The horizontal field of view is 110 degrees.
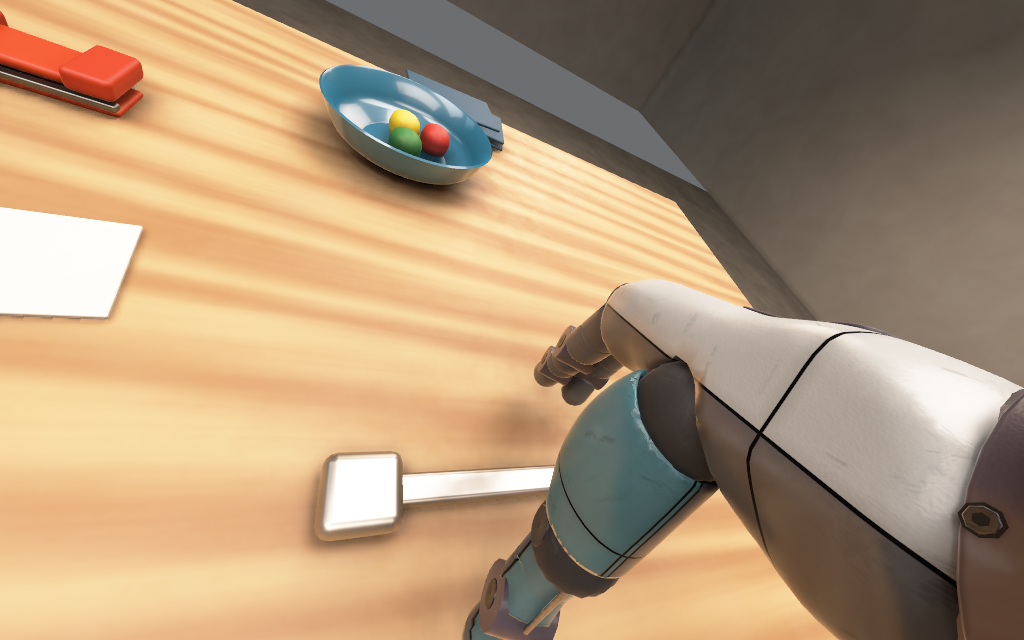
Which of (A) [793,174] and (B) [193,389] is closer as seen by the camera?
(B) [193,389]

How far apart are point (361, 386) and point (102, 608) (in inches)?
4.91

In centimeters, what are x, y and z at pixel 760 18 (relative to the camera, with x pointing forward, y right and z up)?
(438.0, 300.3, 364.4)

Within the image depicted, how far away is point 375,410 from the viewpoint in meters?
0.22

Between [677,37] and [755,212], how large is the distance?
127.01 inches

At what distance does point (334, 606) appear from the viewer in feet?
0.52

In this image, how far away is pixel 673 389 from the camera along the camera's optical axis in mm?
88

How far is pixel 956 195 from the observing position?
2711mm

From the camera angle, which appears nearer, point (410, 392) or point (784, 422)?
point (784, 422)

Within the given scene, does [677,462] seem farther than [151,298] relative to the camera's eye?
No

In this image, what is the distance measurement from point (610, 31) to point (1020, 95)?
13.826ft

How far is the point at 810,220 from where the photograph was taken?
354.2cm

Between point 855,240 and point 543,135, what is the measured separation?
9.521ft

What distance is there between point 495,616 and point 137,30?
1.785 feet

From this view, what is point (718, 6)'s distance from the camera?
4.97m

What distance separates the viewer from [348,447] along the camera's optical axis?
0.20 metres

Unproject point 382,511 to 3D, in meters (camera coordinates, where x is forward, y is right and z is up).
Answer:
(0.176, -0.063, -0.093)

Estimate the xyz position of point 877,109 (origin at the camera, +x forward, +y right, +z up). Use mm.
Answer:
(3221, 3248, 1871)

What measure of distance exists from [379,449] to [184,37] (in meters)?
0.46

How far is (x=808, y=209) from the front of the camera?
3574mm

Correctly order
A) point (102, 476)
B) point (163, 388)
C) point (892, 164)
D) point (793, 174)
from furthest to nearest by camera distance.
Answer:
point (793, 174) → point (892, 164) → point (163, 388) → point (102, 476)

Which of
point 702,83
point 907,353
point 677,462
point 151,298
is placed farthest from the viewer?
point 702,83

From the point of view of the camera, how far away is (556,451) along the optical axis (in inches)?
10.20
